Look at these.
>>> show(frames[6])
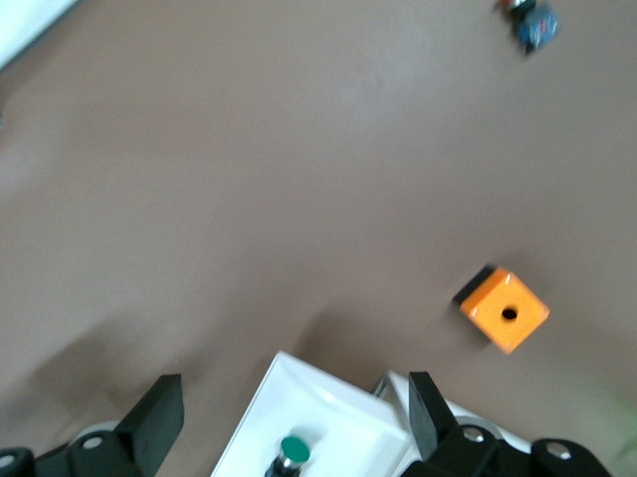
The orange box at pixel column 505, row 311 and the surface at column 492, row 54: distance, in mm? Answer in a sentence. It comes to 332 millimetres.
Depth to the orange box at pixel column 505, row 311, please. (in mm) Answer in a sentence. I'd say 494 millimetres.
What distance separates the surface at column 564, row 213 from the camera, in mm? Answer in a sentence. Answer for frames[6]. The surface at column 564, row 213 sits about 528 millimetres away.
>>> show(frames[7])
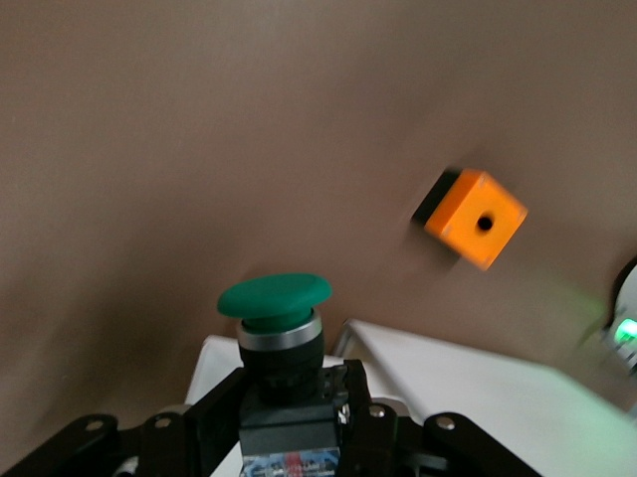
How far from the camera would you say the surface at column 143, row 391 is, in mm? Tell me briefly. Roughly 413 millimetres from the viewpoint.
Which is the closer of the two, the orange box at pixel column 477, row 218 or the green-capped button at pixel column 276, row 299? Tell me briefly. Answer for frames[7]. Looks like the green-capped button.
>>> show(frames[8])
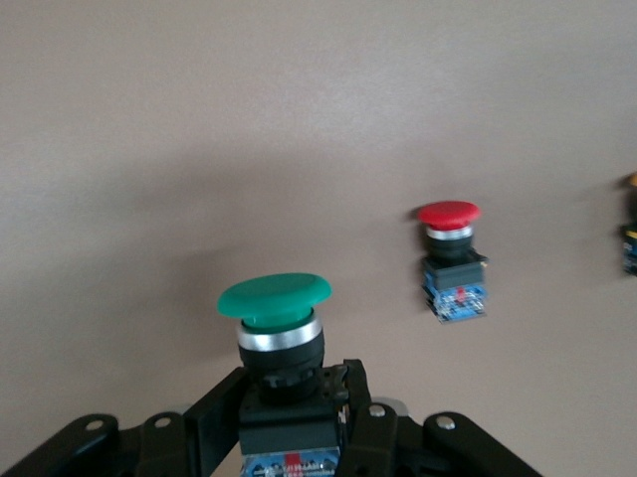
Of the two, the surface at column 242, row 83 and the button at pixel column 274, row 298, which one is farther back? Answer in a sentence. I'd go with the surface at column 242, row 83.
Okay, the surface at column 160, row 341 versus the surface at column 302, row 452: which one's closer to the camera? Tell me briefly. Should be the surface at column 302, row 452.
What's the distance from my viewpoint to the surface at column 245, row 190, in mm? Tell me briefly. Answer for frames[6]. Estimated at 513 millimetres.
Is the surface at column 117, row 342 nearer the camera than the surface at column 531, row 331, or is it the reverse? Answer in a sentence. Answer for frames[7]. The closer one is the surface at column 117, row 342.
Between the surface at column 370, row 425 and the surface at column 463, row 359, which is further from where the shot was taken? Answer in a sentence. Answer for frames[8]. The surface at column 463, row 359 is more distant.
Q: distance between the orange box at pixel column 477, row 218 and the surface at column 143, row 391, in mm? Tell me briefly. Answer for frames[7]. Just about 398 millimetres.
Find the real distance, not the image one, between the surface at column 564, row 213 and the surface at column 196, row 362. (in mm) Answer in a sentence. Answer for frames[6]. That's roughly 558 millimetres.
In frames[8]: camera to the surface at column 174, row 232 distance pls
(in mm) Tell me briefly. Maybe 253 millimetres.
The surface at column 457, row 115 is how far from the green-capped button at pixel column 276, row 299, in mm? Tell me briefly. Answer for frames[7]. 370 millimetres
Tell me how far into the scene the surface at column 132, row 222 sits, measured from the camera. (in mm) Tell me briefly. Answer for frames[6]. Close to 517 millimetres.
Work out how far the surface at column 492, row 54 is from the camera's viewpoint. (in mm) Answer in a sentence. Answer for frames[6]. The camera is 491 millimetres from the surface at column 492, row 54.
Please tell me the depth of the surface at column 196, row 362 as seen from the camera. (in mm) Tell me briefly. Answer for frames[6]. Somewhere near 551 millimetres.
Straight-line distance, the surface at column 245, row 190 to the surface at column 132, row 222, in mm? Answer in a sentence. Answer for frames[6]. They're about 159 millimetres apart.
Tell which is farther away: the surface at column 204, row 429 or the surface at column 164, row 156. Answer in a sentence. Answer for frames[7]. The more distant is the surface at column 164, row 156.
